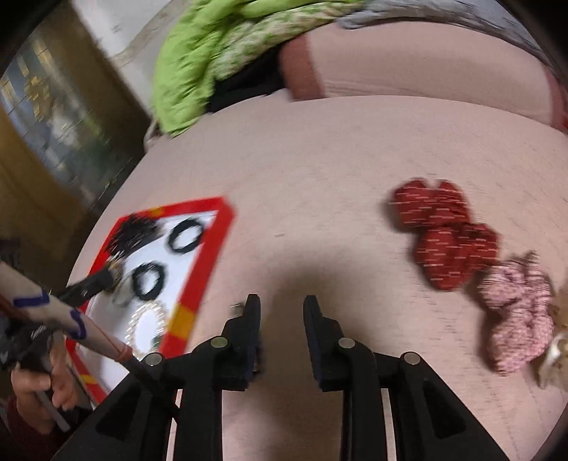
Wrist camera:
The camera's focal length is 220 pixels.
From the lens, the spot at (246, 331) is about 3 inches away.
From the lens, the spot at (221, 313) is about 7 inches away.
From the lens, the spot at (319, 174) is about 9 inches away.
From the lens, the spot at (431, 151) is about 8 inches away.
